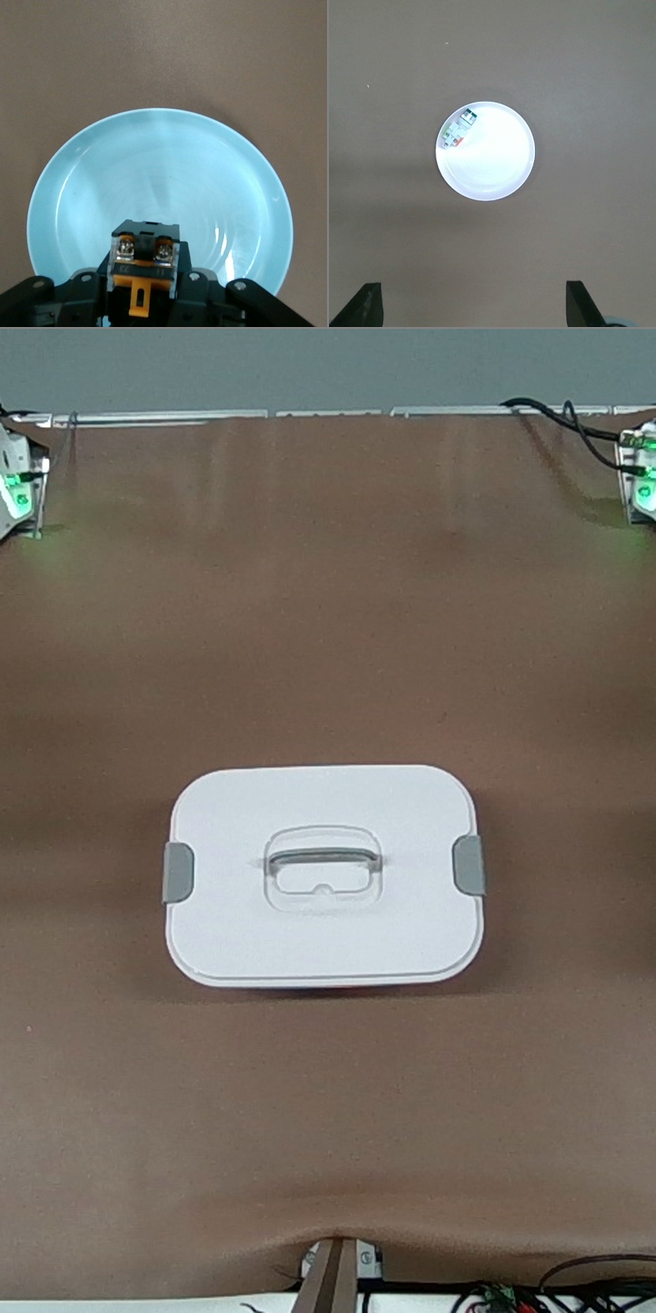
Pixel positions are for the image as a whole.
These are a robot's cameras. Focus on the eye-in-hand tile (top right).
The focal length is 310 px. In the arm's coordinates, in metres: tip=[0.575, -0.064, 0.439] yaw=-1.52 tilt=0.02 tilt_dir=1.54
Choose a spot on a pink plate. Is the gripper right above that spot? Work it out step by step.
Pink plate: pixel (497, 165)
Going straight down, the gripper lands at: (492, 179)
Gap right in the image ~ 0.011 m
Gap up in the image ~ 0.026 m
Image right, in the arm's axes = (cos(yaw), sin(yaw)) = (cos(-1.52), sin(-1.52)) = (0.051, -0.999)
Image up, in the arm's axes = (-sin(yaw), cos(yaw)) = (0.999, 0.051)
Move = gap right * image right + gap up * image up = 0.011 * (0.051, -0.999) + 0.026 * (0.999, 0.051) = (0.027, -0.010) m
New position = tip + move = (0.575, -0.064) + (0.027, -0.010) = (0.602, -0.074) m
Length of the move = sqrt(0.027**2 + (-0.010)**2) = 0.029 m
Lined up (within 0.02 m)? 0.029 >= 0.02, so no
